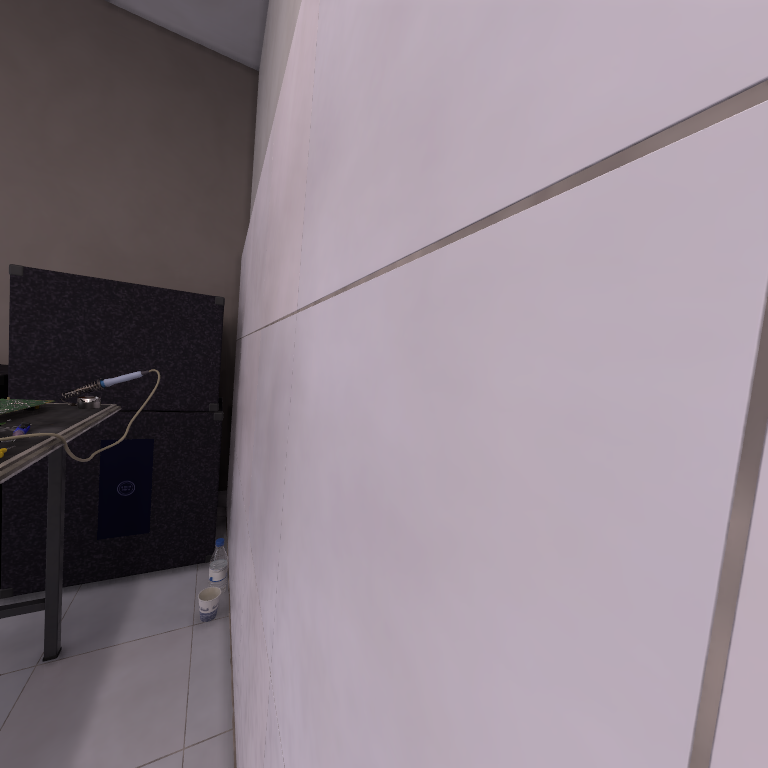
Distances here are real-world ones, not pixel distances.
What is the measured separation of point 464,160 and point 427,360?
0.08 meters

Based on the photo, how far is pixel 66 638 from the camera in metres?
1.05

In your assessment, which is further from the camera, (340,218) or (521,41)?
(340,218)

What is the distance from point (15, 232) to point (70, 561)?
1501mm

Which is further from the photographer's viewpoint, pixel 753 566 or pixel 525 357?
pixel 525 357

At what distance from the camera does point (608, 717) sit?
0.249 ft

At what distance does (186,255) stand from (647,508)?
7.296 feet

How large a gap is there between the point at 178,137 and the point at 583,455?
7.978ft

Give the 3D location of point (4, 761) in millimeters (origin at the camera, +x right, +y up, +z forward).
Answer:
(-865, -861, 739)

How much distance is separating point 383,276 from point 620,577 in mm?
172

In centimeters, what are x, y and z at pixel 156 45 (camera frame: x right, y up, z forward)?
(-117.0, 174.2, 166.7)

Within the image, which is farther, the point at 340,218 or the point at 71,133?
the point at 71,133

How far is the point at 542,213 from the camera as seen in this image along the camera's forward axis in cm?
9.9

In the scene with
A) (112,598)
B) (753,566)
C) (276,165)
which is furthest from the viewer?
(112,598)

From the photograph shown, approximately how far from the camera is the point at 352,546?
216mm

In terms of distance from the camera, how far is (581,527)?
3.29 inches

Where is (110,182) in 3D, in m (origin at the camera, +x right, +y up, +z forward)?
(-1.384, 1.020, 1.639)

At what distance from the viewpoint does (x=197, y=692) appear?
92.4 centimetres

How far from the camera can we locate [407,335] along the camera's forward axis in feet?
0.55

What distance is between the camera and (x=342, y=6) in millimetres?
304

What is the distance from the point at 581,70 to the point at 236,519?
4.516ft

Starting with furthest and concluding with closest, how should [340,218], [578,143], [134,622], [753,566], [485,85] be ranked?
[134,622] > [340,218] > [485,85] > [578,143] > [753,566]

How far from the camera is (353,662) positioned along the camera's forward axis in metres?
0.20
